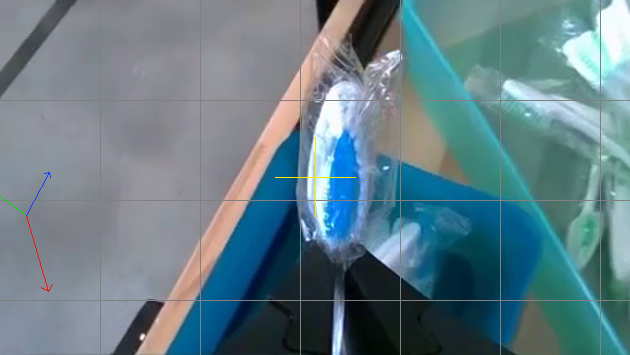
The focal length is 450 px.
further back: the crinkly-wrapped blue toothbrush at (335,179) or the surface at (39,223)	the surface at (39,223)
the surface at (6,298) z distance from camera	1131 mm
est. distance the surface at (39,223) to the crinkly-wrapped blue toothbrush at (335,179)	1358 mm
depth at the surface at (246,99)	1298 mm
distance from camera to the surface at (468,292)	216 mm
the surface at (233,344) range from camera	60 mm
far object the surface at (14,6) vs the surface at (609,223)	the surface at (14,6)
